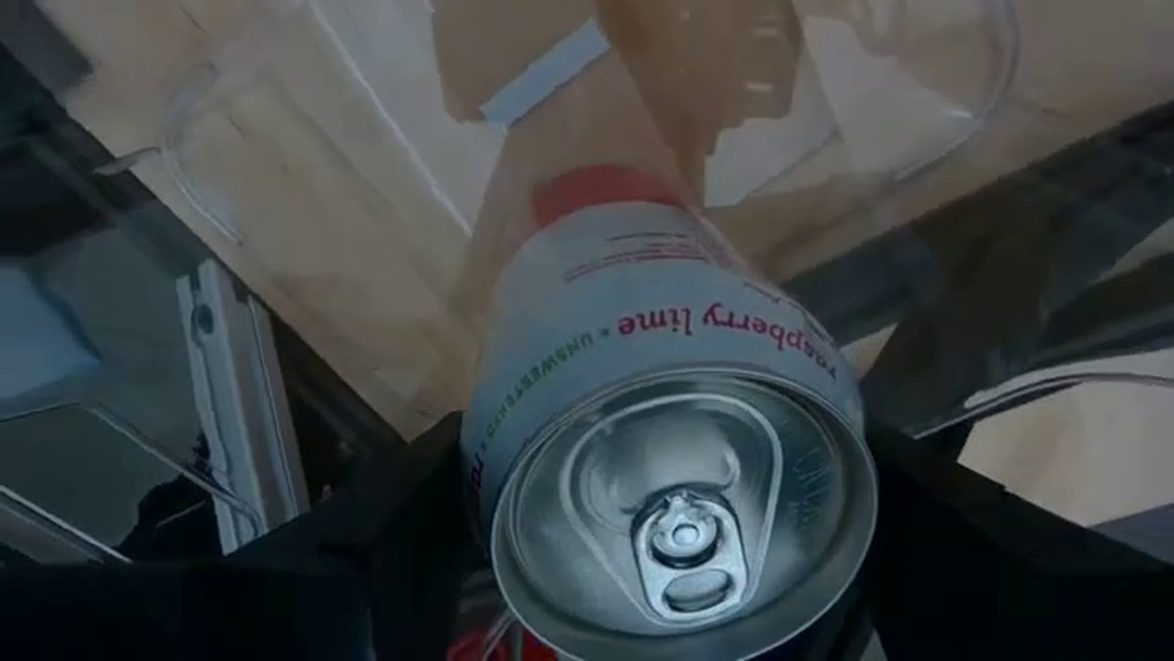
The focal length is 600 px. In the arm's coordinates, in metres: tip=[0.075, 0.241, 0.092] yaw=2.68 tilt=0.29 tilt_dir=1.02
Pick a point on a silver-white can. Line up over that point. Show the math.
Silver-white can: at (661, 441)
Where the gripper would land: (650, 433)
Offset right in the image ≈ -0.001 m
Offset up in the image ≈ 0.021 m
Image right, in the arm's axes = (cos(yaw), sin(yaw)) = (cos(2.68), sin(2.68)) = (-0.895, 0.445)
Image up, in the arm's axes = (-sin(yaw), cos(yaw)) = (-0.445, -0.895)
Move = offset right · image right + offset up · image up = -0.001 · (-0.895, 0.445) + 0.021 · (-0.445, -0.895) = (-0.008, -0.019) m
Target = tip + move = (0.075, 0.241) + (-0.008, -0.019) = (0.067, 0.222) m
Distance to move = √((-0.008)² + (-0.019)²) = 0.021 m
Lined up before moving (within 0.02 m)? 0.021 ≥ 0.02, so no
